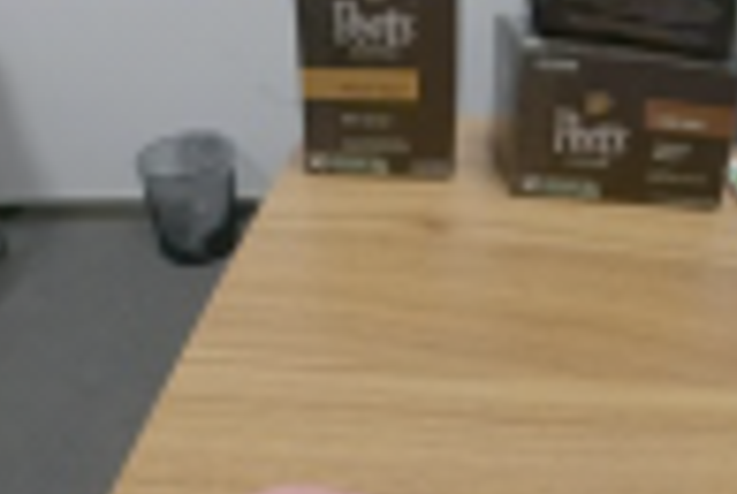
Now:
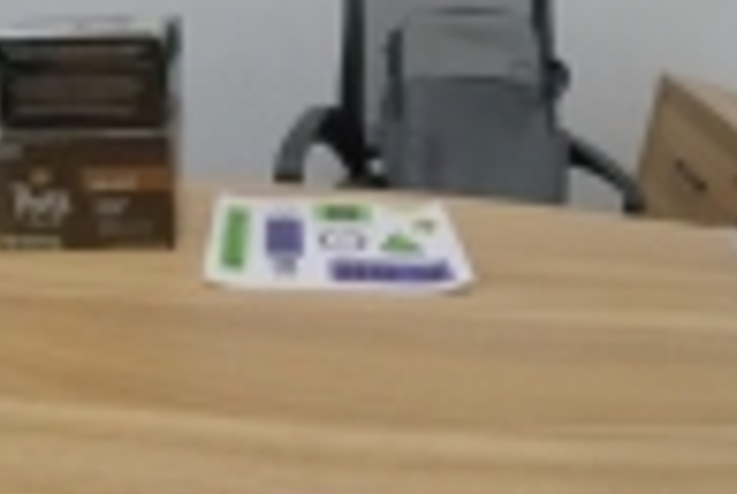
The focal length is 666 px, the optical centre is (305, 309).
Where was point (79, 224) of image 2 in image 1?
[627, 169]
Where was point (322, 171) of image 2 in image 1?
hidden
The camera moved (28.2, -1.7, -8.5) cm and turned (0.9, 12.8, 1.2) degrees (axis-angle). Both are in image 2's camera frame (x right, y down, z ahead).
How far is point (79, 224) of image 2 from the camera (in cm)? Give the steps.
Match in image 1: (627, 169)
Lens distortion: too large to triangulate
Depth by eye ~ 48.8 cm
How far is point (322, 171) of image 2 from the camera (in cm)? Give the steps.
Match in image 1: hidden, so can't triangulate
Depth by eye ~ 177.8 cm
